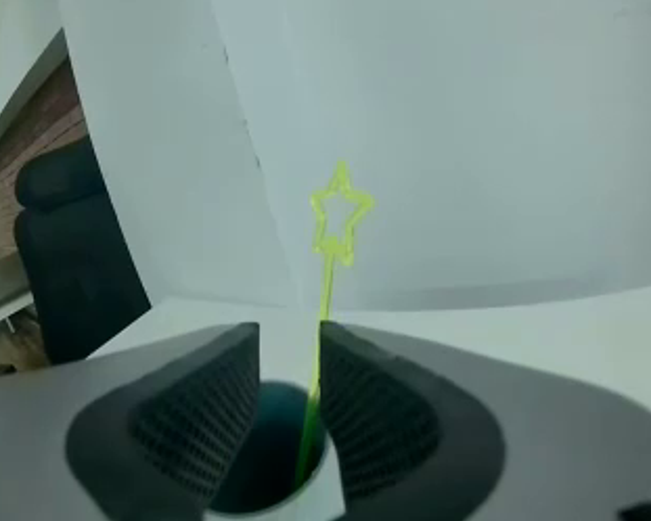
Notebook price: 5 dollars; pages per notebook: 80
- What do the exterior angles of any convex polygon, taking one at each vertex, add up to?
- They always add up to 360 degrees.
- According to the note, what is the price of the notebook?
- 5 dollars
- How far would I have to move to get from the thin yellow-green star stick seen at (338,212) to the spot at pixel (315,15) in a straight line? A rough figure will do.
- Roughly 0.34 m
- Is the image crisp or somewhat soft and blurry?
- Somewhat soft and blurry
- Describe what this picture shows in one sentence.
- A gripper's two dark fingers reach toward a yellow-green star-topped stick standing in a round container on a white surface, with pale panels behind and a dark chair at the left.
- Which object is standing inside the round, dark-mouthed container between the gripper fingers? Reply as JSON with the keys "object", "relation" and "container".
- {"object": "yellow-green stick with a star-shaped top", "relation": "in", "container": "round container with a dark interior"}
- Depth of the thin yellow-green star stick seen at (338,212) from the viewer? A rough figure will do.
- Roughly 0.55 m
